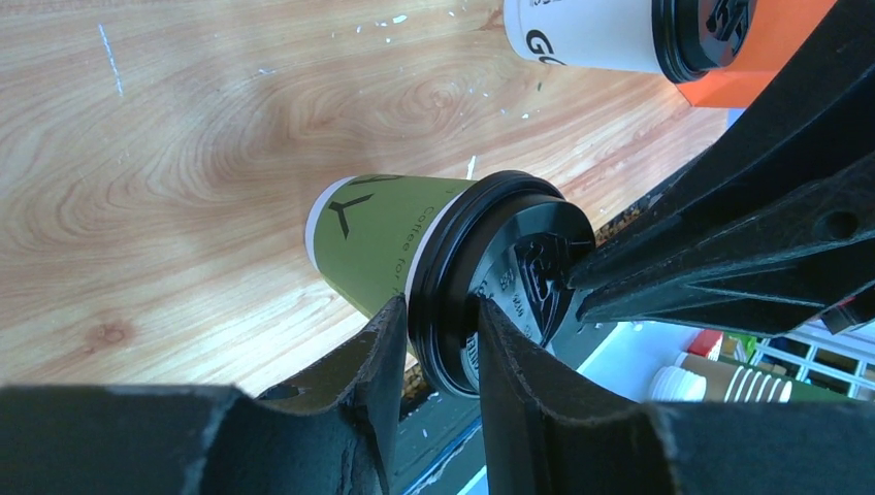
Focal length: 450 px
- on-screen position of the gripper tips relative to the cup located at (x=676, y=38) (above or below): below
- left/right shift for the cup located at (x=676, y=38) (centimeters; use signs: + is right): 11.3
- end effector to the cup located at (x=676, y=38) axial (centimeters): 13.5
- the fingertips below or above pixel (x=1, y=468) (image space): above
